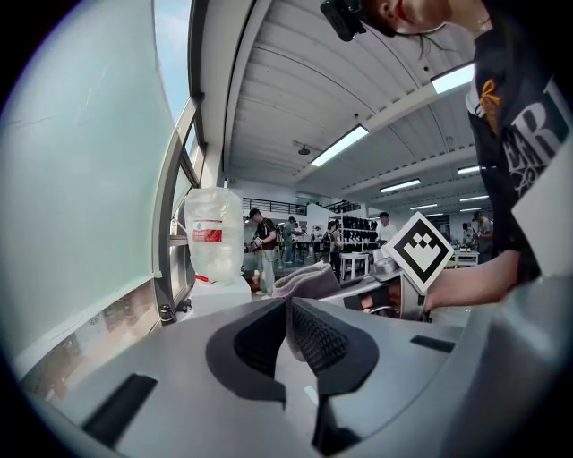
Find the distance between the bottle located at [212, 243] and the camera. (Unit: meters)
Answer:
0.560 m
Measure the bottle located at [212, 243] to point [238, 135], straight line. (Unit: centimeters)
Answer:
232.9 cm
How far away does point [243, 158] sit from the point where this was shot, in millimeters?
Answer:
2735 mm
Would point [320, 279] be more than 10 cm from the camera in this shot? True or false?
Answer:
True
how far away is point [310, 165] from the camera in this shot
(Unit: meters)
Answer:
2.960 m
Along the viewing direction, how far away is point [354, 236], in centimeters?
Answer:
388.7 cm
